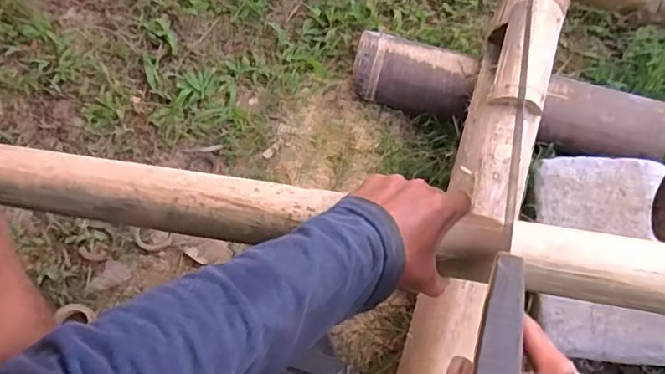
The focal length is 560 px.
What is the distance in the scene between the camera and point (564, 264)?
0.48m

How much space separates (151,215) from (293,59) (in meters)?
0.44

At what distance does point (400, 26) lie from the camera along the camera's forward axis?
0.91 meters

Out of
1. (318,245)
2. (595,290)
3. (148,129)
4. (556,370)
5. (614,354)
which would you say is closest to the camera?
(556,370)

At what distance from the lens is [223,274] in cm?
37.6

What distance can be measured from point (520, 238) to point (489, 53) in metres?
0.36

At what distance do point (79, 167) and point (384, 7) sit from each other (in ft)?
1.92

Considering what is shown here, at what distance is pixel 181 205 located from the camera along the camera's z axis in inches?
20.59

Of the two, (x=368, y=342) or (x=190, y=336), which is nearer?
(x=190, y=336)

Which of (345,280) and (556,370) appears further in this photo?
(345,280)

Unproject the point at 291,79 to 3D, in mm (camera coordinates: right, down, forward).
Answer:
(-65, -170, 873)

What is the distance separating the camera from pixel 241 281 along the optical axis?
0.37 m

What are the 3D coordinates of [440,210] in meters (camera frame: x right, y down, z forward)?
(0.092, 0.020, 0.478)

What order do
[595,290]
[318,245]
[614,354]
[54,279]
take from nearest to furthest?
[318,245] < [595,290] < [614,354] < [54,279]

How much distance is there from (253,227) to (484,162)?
28.7 centimetres

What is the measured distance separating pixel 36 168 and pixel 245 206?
0.22 metres

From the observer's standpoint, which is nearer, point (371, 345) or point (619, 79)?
point (371, 345)

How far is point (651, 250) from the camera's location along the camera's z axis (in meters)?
0.47

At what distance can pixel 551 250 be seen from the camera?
477 mm

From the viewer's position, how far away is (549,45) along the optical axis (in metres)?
0.69

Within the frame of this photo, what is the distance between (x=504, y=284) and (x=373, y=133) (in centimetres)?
48.5

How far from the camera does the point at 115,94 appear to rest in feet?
2.75

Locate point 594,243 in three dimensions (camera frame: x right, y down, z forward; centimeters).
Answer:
(22.3, 4.8, 47.4)
